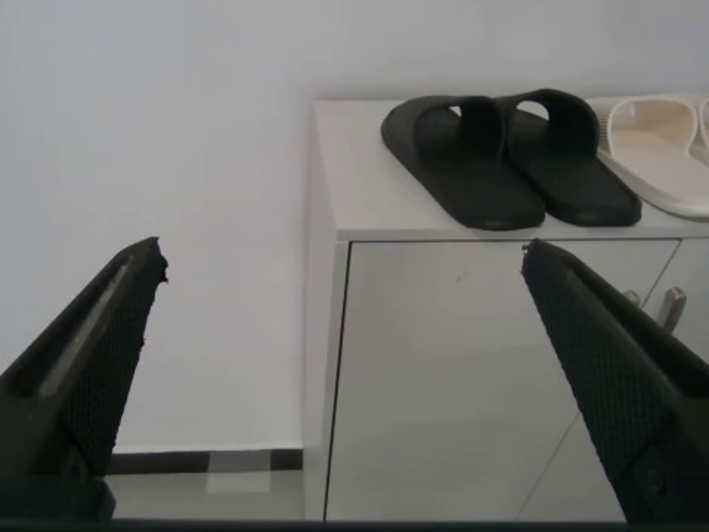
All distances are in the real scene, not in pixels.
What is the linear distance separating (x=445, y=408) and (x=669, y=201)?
213 mm

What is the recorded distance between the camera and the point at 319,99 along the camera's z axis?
49.3 centimetres

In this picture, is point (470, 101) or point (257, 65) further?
point (257, 65)

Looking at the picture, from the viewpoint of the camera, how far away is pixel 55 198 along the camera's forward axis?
503mm

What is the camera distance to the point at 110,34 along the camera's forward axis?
432 millimetres

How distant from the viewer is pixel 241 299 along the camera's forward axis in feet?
1.986

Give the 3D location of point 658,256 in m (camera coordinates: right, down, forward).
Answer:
(0.197, -0.006, 0.335)

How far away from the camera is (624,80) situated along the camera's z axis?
0.536m

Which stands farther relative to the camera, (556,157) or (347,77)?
(347,77)

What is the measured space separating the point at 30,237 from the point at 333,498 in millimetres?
440

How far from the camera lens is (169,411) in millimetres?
704

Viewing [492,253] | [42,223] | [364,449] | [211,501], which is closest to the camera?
[492,253]

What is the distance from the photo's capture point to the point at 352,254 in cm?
28.9

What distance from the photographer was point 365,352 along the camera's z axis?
0.339 meters

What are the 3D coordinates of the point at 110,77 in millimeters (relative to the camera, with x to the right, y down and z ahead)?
(-239, -184, 450)

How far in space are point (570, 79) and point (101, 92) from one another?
479mm

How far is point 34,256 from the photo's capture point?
534 mm

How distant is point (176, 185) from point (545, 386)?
16.12 inches

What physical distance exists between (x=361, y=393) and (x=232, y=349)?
33.3 cm

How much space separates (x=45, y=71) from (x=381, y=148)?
33.8 centimetres

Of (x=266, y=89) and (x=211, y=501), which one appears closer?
(x=266, y=89)

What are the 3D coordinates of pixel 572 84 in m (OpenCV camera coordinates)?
(0.225, -0.189, 0.529)

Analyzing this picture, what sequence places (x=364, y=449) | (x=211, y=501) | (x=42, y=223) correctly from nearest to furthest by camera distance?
(x=364, y=449), (x=42, y=223), (x=211, y=501)
